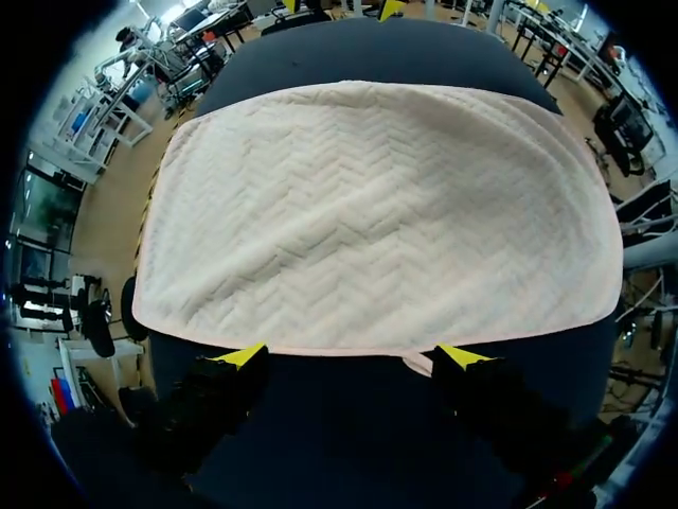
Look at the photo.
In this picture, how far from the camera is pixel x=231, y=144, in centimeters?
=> The camera is 22.1 cm from pixel x=231, y=144.
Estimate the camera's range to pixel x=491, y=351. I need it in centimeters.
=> I'd estimate 15.9 cm.
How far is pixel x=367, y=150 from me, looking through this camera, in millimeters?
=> 198 mm, roughly.
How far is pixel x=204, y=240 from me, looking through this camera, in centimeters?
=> Maybe 20.1 cm.
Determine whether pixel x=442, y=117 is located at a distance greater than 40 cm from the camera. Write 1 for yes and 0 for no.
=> 0
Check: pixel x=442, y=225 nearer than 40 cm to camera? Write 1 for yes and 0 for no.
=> 1
